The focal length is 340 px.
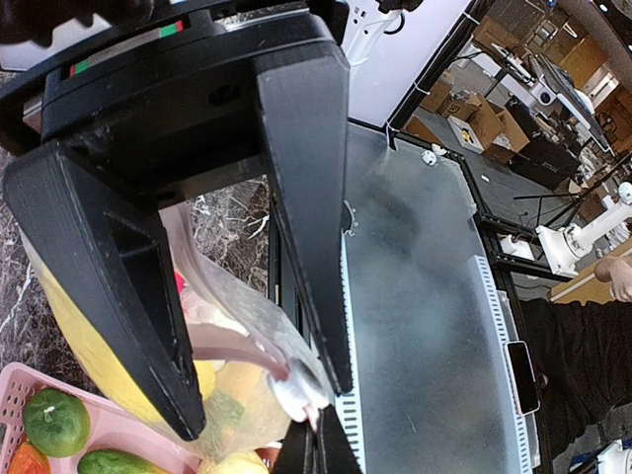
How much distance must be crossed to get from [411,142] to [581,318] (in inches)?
28.96

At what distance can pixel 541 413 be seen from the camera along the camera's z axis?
20.59 inches

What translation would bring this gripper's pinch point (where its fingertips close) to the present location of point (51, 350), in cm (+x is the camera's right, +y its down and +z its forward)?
(-30.2, 7.7, 21.2)

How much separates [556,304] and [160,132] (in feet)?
3.647

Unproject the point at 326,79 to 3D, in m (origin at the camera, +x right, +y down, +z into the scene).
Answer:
(0.004, -0.032, 0.064)

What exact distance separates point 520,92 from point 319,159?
0.764 metres

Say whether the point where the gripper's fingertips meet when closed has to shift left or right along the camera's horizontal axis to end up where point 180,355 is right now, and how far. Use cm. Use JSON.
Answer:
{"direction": "left", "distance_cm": 3.7}

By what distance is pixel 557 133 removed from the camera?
2.843 m

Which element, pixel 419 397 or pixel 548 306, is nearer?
pixel 419 397

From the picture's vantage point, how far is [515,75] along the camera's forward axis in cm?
57.6

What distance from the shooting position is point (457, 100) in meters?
2.804

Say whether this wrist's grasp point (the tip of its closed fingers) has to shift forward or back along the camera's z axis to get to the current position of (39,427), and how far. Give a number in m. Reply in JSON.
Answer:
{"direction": "forward", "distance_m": 0.125}

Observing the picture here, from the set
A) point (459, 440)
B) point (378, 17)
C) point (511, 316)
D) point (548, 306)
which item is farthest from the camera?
point (548, 306)

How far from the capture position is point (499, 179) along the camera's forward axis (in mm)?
2723

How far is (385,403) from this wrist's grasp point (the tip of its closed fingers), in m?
0.396

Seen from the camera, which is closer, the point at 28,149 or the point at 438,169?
the point at 28,149

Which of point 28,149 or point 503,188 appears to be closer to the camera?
point 28,149

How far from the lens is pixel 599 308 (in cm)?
78.1

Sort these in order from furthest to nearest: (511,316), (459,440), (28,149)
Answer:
1. (511,316)
2. (459,440)
3. (28,149)

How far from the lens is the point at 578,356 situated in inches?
27.65

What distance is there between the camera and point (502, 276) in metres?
0.686

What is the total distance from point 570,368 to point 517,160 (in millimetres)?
2885

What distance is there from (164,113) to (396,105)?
775mm

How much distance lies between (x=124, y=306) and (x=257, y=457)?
0.983 feet

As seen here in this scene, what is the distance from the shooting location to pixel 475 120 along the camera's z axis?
2.957 m

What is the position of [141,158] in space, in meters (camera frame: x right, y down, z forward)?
(-0.049, -0.024, 0.090)

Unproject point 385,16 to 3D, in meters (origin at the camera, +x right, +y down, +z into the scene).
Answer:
(0.091, -0.257, 0.328)
